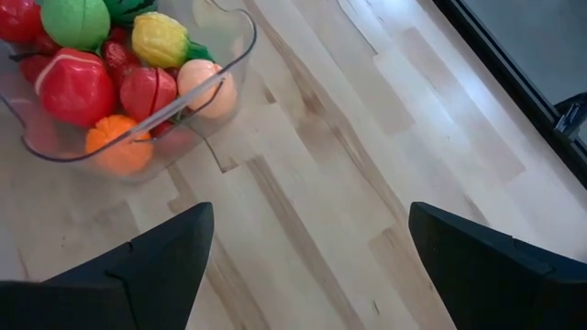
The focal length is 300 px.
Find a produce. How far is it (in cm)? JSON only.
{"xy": [163, 47], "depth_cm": 26.0}
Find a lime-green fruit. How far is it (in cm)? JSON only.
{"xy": [76, 18], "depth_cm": 24.6}
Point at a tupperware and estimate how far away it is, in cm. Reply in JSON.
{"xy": [221, 27], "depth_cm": 34.4}
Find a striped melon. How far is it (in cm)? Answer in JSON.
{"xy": [123, 14], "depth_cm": 27.4}
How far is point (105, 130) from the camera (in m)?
0.24
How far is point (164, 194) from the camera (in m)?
0.28
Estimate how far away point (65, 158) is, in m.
0.27
